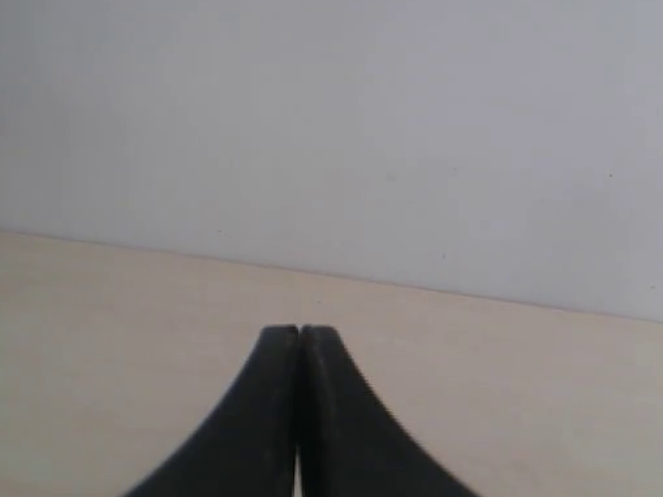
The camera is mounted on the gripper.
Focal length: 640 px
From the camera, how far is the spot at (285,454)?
8.1 centimeters

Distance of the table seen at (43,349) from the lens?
50.8 centimeters

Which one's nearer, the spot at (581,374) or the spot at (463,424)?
the spot at (463,424)

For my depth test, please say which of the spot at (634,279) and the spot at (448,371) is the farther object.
the spot at (634,279)

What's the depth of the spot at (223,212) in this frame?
69.0 centimeters

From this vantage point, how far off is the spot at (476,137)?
67.6 centimeters

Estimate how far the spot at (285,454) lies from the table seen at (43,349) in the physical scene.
48.4 centimeters

